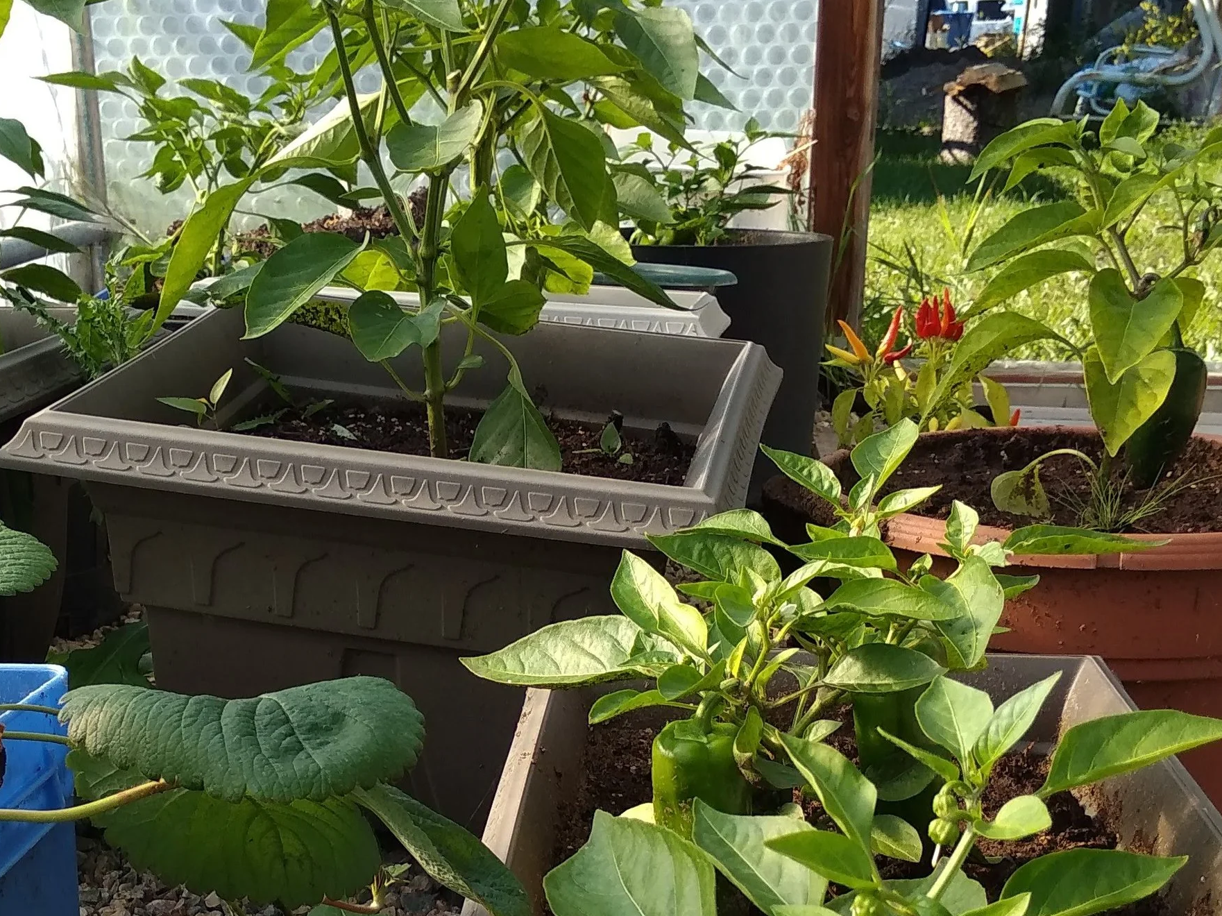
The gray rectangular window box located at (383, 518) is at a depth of 1154 mm.
